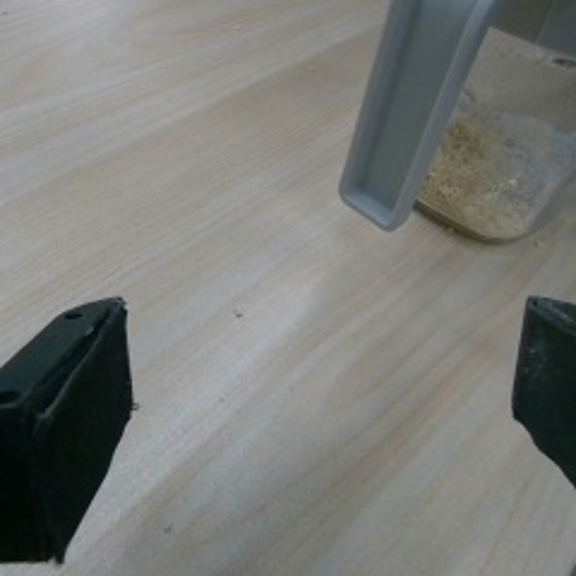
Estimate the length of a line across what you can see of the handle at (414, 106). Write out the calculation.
True size ≈ 2.1 cm
Edge pixels: (368, 91), (450, 118)
Size in the image = √((450 − 368)² + (118 − 91)²) = 86 px
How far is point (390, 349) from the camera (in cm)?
15.3
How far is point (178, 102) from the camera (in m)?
0.216
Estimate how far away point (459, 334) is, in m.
0.159
